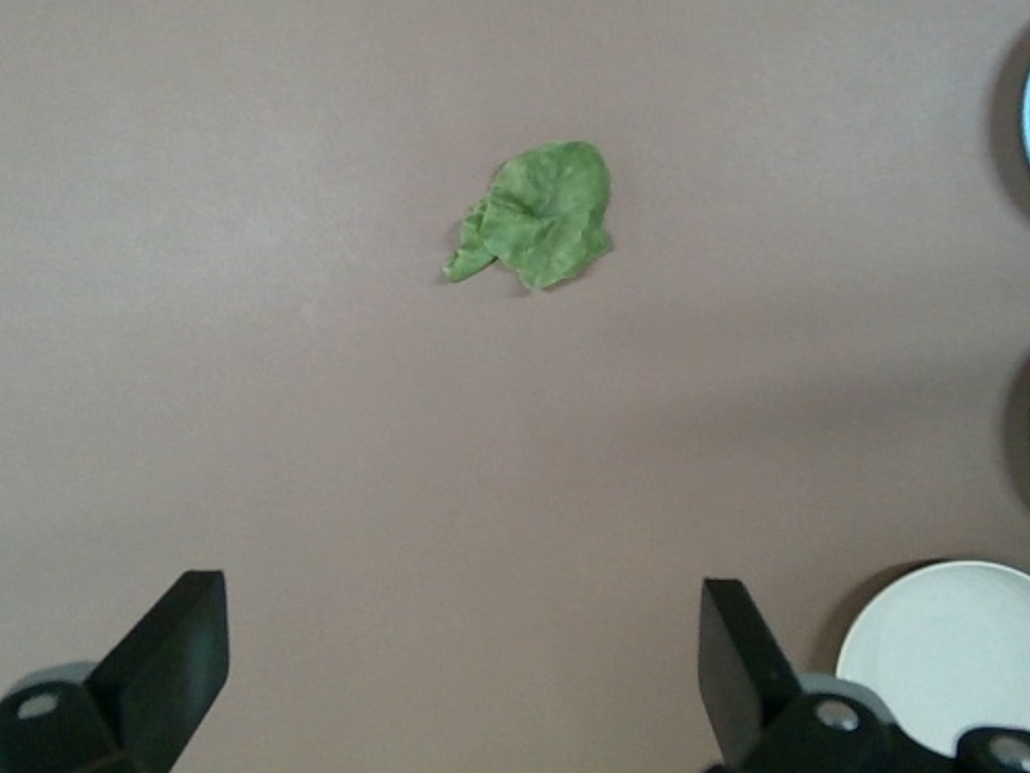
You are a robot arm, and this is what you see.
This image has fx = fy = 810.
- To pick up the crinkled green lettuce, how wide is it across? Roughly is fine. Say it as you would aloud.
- Ten centimetres
